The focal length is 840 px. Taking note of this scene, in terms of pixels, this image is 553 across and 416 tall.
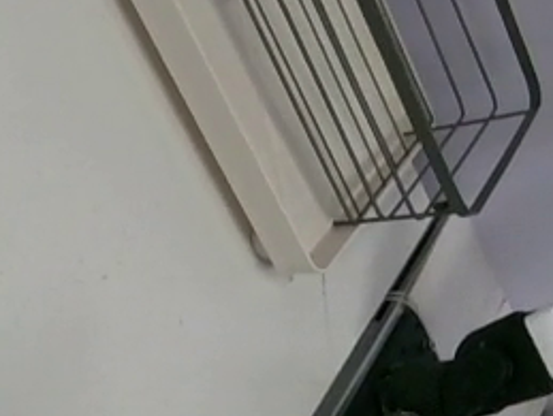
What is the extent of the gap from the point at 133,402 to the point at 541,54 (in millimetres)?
534

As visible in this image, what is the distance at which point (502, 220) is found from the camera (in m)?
0.923

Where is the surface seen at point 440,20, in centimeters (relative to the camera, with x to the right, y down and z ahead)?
(15.2, -17.4, 84.0)

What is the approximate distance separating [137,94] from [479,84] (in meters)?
0.397

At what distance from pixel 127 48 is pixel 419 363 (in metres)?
0.343

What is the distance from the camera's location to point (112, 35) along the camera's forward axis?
56.0 centimetres

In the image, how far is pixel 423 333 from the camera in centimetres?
78.5

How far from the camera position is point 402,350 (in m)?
0.747

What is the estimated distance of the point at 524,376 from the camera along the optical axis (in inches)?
24.25

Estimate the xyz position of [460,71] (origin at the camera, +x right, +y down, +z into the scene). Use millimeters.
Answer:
(172, -127, 846)

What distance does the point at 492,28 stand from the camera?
0.825 m

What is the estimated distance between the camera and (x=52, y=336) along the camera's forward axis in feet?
1.489

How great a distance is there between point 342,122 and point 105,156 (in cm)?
25.1

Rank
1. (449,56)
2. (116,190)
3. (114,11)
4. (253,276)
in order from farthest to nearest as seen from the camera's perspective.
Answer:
(449,56) → (253,276) → (114,11) → (116,190)

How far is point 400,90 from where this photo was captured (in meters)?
0.578

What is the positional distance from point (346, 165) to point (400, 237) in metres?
0.150

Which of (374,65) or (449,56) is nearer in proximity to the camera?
(374,65)

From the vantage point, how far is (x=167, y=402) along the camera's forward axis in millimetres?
515

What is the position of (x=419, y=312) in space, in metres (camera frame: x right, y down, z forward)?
(0.134, 0.100, 0.805)

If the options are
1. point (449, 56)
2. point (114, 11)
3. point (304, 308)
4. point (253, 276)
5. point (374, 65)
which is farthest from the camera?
point (449, 56)

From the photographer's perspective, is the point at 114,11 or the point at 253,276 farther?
the point at 253,276

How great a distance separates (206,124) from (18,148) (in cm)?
15.0

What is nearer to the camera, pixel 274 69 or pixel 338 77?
pixel 274 69
